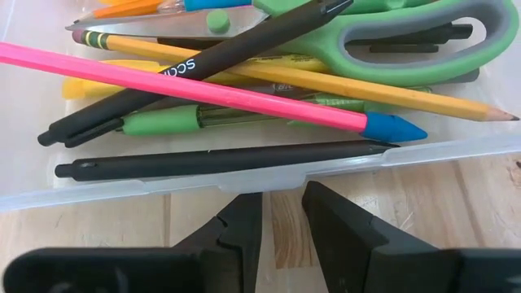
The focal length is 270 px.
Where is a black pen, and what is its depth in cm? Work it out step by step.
Location: (203, 162)
Edge pixels: (55, 172), (386, 150)
Apparent size = sqrt((386 - 55)^2 + (172 - 150)^2) = 332 px
Physical size ≈ 12.9 cm
Distance = focal length * physical size / apparent size = 270 * 12.9 / 332 = 10.5 cm
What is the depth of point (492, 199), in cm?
9.5
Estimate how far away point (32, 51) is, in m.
0.089
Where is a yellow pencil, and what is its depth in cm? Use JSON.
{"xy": [433, 102], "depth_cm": 8.6}
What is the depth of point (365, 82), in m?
0.091
